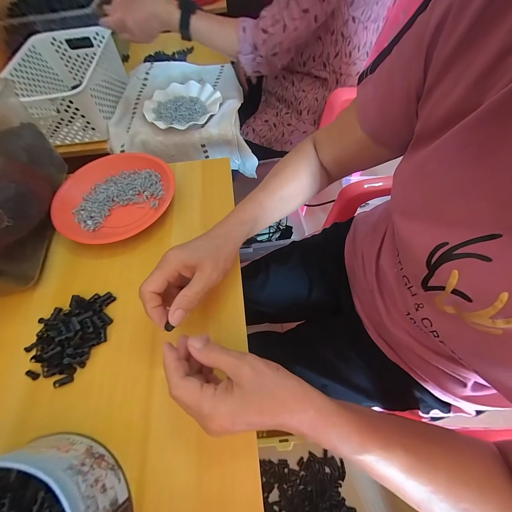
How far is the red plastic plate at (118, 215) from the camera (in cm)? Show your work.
Endpoints: (55, 228), (172, 170)
Actual size ≈ 23.2 cm
Size in the image = √((172 - 55)² + (228 - 170)²) = 131 px
Focal length ≈ 220 px
Depth = focal length · actual size / size in the image = 220 · 23.2 / 131 = 39.0 cm
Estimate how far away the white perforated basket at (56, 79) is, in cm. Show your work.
Endpoints: (0, 76), (128, 76)
Actual size ≈ 31.5 cm
Size in the image = 128 - 0 = 128 px
Depth = focal length · actual size / size in the image = 220 · 31.5 / 128 = 54.1 cm
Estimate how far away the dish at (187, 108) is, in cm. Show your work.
Endpoints: (142, 111), (222, 100)
Actual size ≈ 20.0 cm
Size in the image = √((222 - 142)² + (111 - 100)²) = 81 px
Depth = focal length · actual size / size in the image = 220 · 20.0 / 81 = 54.3 cm
